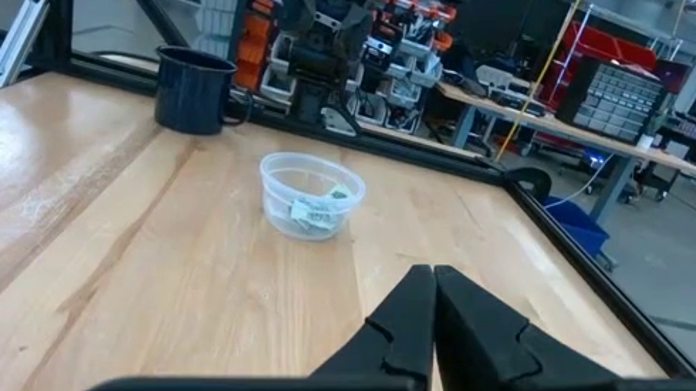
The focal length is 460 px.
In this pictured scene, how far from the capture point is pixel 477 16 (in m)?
4.27

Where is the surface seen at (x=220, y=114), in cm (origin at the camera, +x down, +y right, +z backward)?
(-10.7, -16.7, -62.8)

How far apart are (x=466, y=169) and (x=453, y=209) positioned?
6.73 inches

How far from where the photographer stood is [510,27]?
427.5cm

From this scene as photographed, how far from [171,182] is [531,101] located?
244.8 cm

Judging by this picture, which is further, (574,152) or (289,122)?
(574,152)

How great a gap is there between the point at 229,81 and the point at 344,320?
1.263ft

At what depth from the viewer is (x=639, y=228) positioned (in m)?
3.86

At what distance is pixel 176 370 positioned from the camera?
0.27m

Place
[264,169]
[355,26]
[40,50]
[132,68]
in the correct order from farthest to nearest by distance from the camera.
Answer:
[132,68] > [40,50] > [355,26] > [264,169]

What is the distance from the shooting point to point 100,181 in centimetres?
44.2

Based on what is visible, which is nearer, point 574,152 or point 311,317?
point 311,317

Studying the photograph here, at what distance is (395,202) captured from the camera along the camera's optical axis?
59.4 centimetres

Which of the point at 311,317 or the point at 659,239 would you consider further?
the point at 659,239

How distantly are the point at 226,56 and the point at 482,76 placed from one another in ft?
4.95

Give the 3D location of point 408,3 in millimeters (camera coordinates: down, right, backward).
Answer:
(-918, 292, -2193)

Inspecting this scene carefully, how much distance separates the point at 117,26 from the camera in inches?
145.78

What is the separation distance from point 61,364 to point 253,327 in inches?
4.34

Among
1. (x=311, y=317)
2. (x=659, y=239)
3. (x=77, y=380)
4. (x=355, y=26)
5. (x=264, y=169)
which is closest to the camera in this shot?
(x=77, y=380)

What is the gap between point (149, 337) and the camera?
291mm

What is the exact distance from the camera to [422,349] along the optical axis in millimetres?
65

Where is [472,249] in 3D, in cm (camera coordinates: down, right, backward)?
(6.4, 14.8, -53.3)

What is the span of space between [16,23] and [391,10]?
1.87 metres
